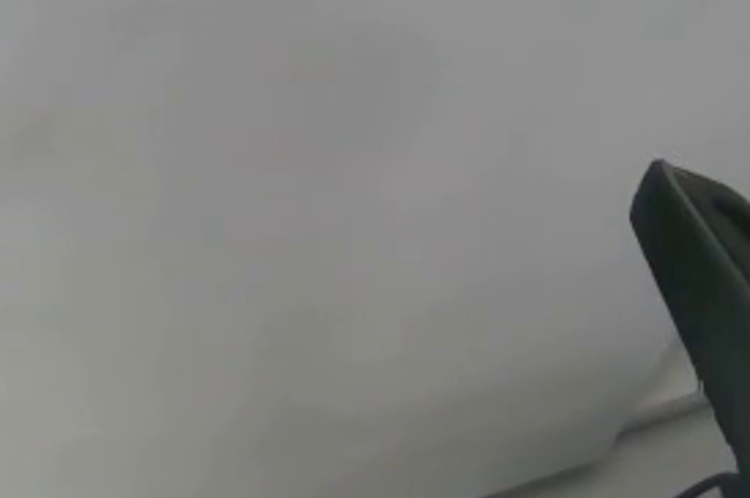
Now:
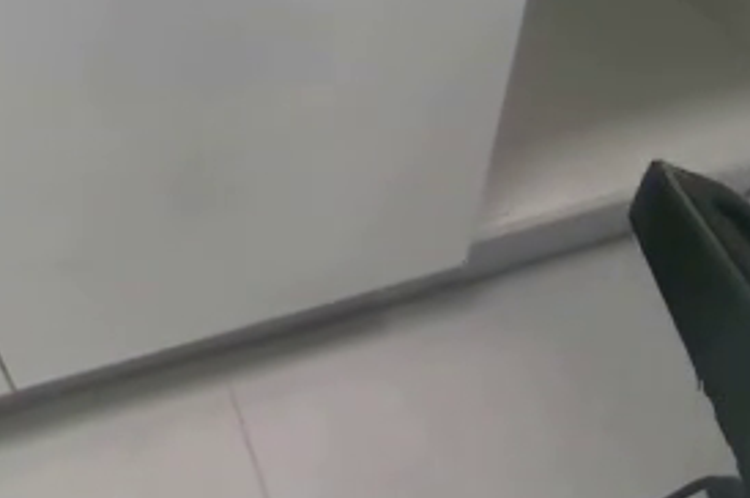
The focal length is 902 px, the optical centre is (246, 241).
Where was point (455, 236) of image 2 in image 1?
[591, 436]
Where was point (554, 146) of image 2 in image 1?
hidden
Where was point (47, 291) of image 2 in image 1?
out of view
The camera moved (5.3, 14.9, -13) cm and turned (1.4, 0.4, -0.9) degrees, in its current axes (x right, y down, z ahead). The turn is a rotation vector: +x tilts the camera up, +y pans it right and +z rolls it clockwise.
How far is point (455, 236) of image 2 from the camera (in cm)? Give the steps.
Match in image 1: (591, 436)
Lens distortion: small
With the camera's turn undone = (591, 436) rotated by (-1.4, -0.4, 0.9) degrees = (582, 464)
Parallax in y = 464 − 236 = 228 px
Pixels from centre = 464 − 241 = 223 px
Depth = (focal length × move down − pixels from centre × move ahead) ÷ parallax = (902 × 14.9 − 223 × (-13)) ÷ 228 = (13439.8 − (-2899)) ÷ 228 = 16338.8 ÷ 228 = 71.7 cm
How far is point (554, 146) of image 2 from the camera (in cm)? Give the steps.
Match in image 1: hidden, so can't triangulate
Depth by eye ≈ 79.3 cm
